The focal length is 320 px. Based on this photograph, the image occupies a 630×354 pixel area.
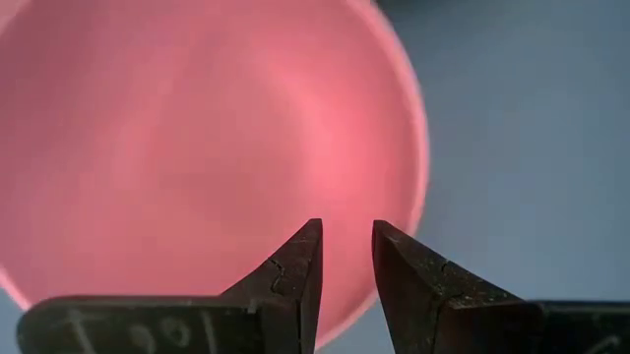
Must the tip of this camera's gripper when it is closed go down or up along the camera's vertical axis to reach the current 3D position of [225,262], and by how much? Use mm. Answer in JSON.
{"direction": "down", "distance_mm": 26}

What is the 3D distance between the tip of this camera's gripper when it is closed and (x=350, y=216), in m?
0.046

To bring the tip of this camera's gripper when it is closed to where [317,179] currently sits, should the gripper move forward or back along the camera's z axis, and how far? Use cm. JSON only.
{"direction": "forward", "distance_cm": 5.9}

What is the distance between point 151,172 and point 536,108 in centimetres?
21.2

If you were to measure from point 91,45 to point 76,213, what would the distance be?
3.04 inches

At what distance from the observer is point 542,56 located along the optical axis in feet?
0.562

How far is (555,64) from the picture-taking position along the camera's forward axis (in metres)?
0.171

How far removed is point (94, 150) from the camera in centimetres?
15.6

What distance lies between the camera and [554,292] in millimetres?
177

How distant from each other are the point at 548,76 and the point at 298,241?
0.568 ft

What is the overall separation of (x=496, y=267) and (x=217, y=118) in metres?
0.174

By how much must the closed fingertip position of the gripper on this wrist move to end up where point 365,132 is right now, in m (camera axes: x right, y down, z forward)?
(0.013, -0.040, 0.041)

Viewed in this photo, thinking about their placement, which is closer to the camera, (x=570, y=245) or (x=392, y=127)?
(x=392, y=127)

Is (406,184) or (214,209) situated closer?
(406,184)

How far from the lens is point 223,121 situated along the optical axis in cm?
17.0

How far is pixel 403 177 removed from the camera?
12.9 centimetres

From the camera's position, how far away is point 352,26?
12.6 cm

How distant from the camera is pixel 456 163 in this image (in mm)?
175

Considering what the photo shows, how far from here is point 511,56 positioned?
17.2cm

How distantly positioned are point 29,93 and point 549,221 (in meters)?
0.260

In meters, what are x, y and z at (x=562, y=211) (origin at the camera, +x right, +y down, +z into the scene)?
(0.137, 0.018, 0.175)

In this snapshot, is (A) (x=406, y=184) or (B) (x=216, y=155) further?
(B) (x=216, y=155)

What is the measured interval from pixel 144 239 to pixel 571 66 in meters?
0.245

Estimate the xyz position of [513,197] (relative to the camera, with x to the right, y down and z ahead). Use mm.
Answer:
(110, 10, 175)

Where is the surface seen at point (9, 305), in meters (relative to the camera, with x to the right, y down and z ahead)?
(-0.175, 0.072, 0.180)
